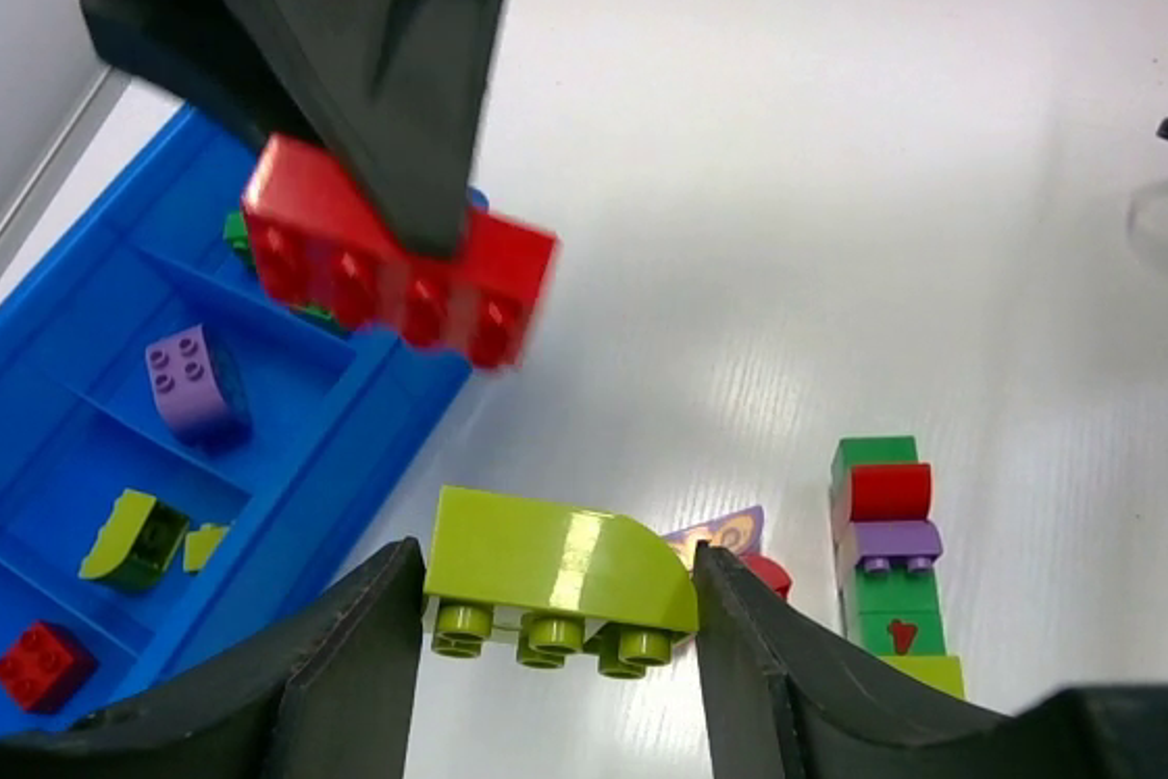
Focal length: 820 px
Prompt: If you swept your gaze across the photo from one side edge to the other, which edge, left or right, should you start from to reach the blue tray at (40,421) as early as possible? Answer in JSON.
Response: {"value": "left"}

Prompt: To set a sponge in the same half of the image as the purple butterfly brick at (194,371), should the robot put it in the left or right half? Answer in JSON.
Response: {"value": "left"}

